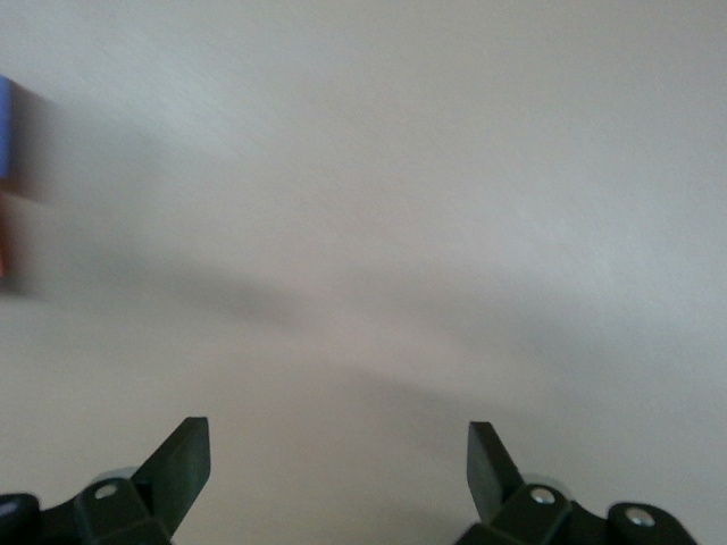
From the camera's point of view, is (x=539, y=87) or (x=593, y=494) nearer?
(x=539, y=87)

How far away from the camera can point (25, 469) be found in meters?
0.30

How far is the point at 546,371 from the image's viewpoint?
304 millimetres

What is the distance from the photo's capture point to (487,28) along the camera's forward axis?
26.3cm

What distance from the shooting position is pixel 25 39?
0.25 meters

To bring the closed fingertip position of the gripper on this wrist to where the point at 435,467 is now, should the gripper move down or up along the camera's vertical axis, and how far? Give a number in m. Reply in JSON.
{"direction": "down", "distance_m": 0.073}

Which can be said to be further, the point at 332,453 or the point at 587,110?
the point at 332,453

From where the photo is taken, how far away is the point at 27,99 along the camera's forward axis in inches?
10.16

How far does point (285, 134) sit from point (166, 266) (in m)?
0.11

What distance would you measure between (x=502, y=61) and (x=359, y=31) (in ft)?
0.29

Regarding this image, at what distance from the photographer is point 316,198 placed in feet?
0.91

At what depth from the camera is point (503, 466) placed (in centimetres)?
12.1

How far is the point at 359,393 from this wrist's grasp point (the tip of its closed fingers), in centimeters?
13.7

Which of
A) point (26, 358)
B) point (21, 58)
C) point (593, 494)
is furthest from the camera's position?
point (593, 494)

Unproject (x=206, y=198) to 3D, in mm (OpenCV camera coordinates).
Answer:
(-100, -49, 273)

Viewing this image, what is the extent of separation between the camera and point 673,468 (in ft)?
1.06

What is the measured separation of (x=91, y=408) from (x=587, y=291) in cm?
34.3

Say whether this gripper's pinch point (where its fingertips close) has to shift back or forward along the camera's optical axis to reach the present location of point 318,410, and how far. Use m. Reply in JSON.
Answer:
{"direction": "forward", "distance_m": 0.137}

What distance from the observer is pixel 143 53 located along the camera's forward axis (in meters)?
0.26

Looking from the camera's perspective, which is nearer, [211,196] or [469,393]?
[211,196]

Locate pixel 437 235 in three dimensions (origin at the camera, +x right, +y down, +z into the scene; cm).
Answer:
(4.6, -2.7, 28.4)

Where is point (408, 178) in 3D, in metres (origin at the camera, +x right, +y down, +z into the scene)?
(0.026, -0.062, 0.276)

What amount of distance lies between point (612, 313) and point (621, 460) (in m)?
0.11

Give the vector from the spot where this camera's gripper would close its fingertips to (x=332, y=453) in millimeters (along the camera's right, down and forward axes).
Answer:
(-14, 61, 143)

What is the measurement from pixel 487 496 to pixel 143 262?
244mm

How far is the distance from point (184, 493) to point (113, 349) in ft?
0.63

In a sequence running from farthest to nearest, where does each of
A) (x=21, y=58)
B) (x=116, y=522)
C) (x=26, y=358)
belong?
(x=26, y=358) > (x=21, y=58) > (x=116, y=522)
